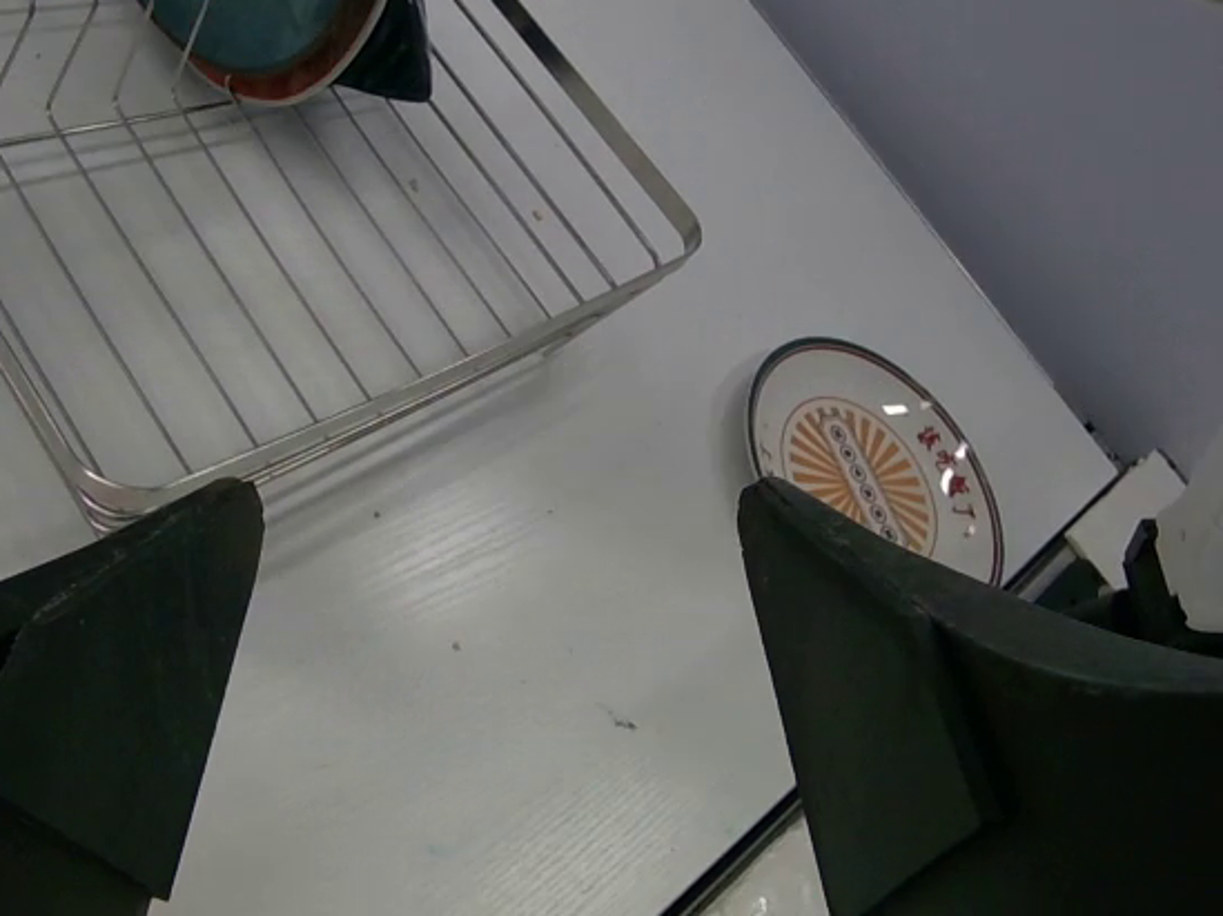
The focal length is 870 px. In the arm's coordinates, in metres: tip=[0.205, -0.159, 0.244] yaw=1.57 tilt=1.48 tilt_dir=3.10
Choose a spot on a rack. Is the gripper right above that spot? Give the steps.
Rack: pixel (212, 286)
Going straight down, the gripper lands at: (262, 750)
Offset right in the image ≈ -0.058 m
Offset up in the image ≈ 0.206 m
Image right, in the arm's axes = (cos(yaw), sin(yaw)) = (cos(1.57), sin(1.57)) = (0.001, 1.000)
Image up, in the arm's axes = (-sin(yaw), cos(yaw)) = (-1.000, 0.001)
Move = offset right × image right + offset up × image up = -0.058 × (0.001, 1.000) + 0.206 × (-1.000, 0.001) = (-0.206, -0.058) m
Goal = tip + move = (0.205, -0.159) + (-0.206, -0.058) = (-0.001, -0.217) m
Distance to move = √((-0.206)² + (-0.058)²) = 0.214 m
Lined up (within 0.02 m)? 0.214 ≥ 0.02, so no
